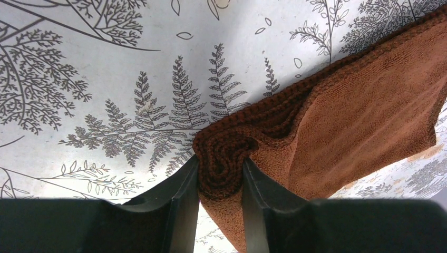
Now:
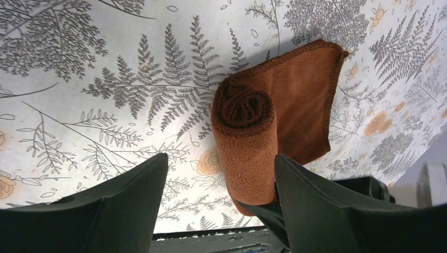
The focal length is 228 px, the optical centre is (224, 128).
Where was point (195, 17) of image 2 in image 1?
[218, 46]
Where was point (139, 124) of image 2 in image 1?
[139, 172]
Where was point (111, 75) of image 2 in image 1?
[98, 122]
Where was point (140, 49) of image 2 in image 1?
[137, 90]
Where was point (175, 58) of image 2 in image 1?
[186, 98]
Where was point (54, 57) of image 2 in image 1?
[14, 107]
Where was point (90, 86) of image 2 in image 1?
[70, 136]
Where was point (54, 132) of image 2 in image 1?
[27, 187]
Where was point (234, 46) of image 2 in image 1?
[268, 80]
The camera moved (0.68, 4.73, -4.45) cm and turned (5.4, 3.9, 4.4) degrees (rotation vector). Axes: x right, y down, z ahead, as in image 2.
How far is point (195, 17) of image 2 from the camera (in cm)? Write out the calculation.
In image 1: (218, 46)
Lens distortion: small
With the camera's turn undone = (218, 46) rotated by (-5.4, -3.9, -4.4) degrees = (197, 70)
Disparity in y = 70 - 17 = 53 px
Pixels from centre = 70 - 128 = -58 px
Depth = (focal length * move down - pixels from centre * move ahead) / disparity = (228 * 4.73 - (-58) * (-4.45)) / 53 = (1078.44 - 258.1) / 53 = 820.34 / 53 = 15.5 cm
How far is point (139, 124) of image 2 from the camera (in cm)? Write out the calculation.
In image 1: (139, 172)
Lens distortion: small
With the camera's turn undone = (139, 172) rotated by (-5.4, -3.9, -4.4) degrees = (123, 204)
Disparity in y = 204 - 124 = 80 px
Pixels from centre = 204 - 128 = 76 px
Depth = (focal length * move down - pixels from centre * move ahead) / disparity = (228 * 4.73 - 76 * (-4.45)) / 80 = (1078.44 - (-338.2)) / 80 = 1416.64 / 80 = 17.7 cm
